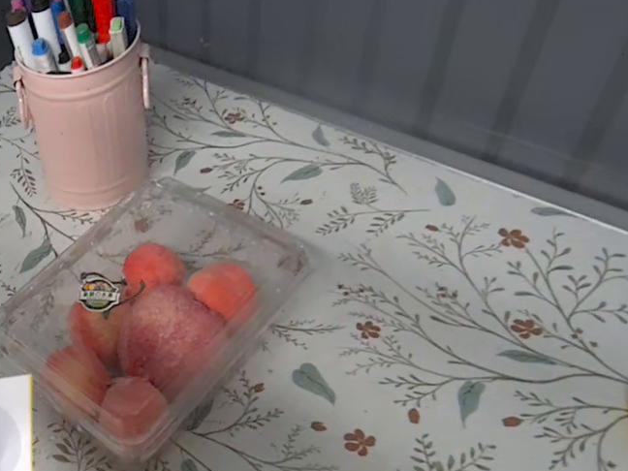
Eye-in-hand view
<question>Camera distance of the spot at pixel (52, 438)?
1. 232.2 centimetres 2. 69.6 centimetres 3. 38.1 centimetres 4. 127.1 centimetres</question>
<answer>3</answer>
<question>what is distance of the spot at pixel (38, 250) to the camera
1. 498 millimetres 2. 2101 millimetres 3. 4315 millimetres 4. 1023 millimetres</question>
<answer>1</answer>
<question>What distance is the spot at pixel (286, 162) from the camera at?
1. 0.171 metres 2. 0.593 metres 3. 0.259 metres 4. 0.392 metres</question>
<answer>2</answer>
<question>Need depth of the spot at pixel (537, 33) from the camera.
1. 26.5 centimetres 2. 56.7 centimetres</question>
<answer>2</answer>
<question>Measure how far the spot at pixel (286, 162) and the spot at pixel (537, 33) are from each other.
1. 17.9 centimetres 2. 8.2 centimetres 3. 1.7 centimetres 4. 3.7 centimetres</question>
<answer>1</answer>
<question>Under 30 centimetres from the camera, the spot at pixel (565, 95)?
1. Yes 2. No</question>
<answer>2</answer>
